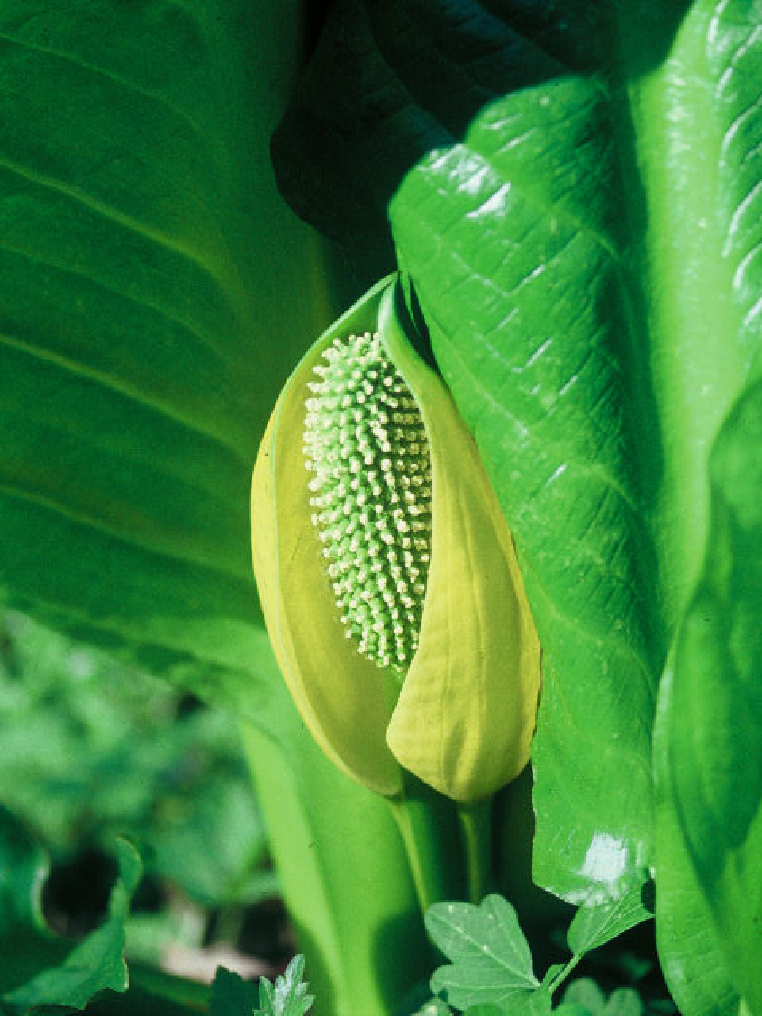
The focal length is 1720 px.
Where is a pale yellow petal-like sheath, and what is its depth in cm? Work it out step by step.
Pixel: (461, 602)
Opposite edges: (332, 326), (456, 797)
Span in pixels = sqrt((456 - 332)^2 + (797 - 326)^2) = 487 px
Physical span: about 12.5 cm
Depth = focal length * physical span / span in pixels = 1720 * 12.5 / 487 = 44.1 cm
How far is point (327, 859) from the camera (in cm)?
51.6
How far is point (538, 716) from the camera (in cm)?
45.2
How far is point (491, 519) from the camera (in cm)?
43.1
